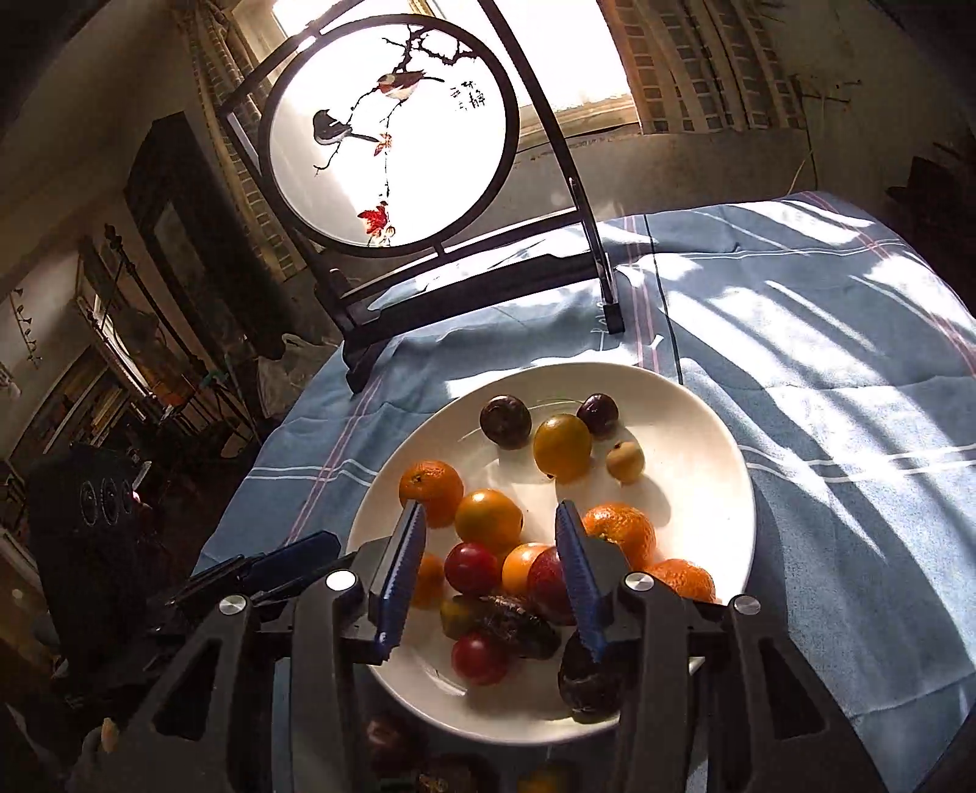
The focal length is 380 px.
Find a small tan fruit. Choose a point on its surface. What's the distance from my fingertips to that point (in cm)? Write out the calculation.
Where the fingertips would meet: at (493, 519), depth ≈ 12.9 cm
Small tan fruit: at (626, 462), depth ≈ 21.0 cm
Ahead = object depth − fingertip depth = 21.0 − 12.9 = 8.1 cm
Right of the fingertips ≈ 7.9 cm
Down from the fingertips ≈ -0.9 cm
Straight-line distance = √(ahead² + right² + down²) = √(8.1² + 7.9² + (-0.9)²) = 11.4 cm
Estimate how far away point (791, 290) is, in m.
0.274
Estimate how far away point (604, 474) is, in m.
0.232
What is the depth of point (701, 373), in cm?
26.2
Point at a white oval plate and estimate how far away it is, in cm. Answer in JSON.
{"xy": [702, 427], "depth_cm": 19.7}
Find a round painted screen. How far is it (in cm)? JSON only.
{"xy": [391, 135], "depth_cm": 30.8}
